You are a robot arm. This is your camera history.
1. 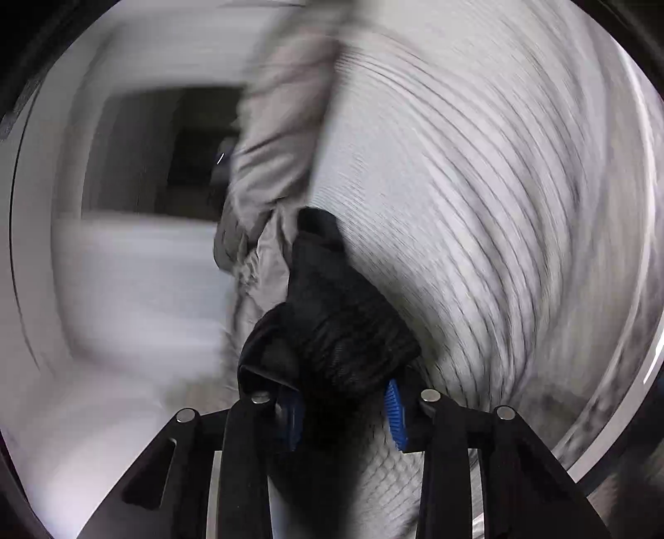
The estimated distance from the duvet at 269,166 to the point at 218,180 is 3.53m.
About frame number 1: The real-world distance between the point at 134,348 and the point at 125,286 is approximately 0.59m.
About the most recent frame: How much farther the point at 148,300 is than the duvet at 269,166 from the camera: 1.21m.
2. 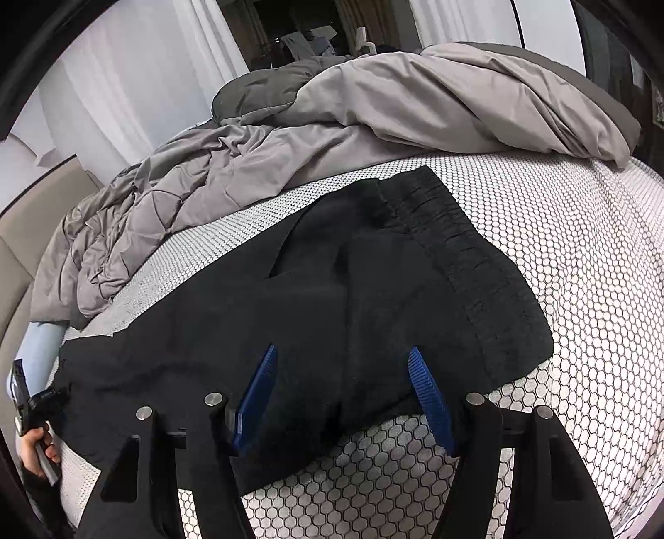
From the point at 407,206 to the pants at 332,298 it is 0.09m.
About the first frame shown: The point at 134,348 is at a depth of 1.70m.
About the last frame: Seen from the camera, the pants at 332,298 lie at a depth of 0.19m.
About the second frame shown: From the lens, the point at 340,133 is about 0.41m away.
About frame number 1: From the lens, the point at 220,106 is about 3.08m away.
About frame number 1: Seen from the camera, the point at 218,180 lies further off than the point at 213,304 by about 1.38m.
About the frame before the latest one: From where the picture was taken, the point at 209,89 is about 2.87m away.
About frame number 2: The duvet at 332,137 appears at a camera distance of 0.41m.
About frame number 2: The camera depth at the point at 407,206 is 0.19m.
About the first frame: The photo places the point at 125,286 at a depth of 1.59m.
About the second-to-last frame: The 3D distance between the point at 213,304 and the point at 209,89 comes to 3.64m.
